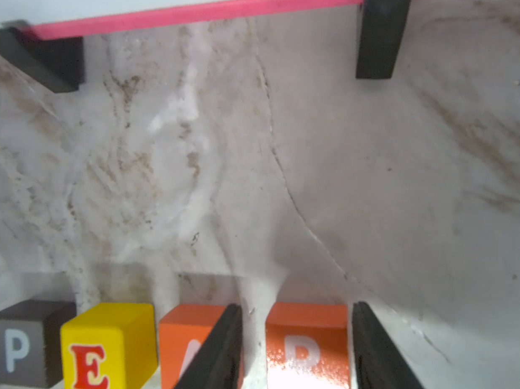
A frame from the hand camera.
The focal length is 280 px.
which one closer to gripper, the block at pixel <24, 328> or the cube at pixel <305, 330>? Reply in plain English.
My pick is the cube.
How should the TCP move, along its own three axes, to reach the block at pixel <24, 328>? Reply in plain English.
The gripper should go 12.1 cm left, 3.1 cm down and 1.7 cm forward.
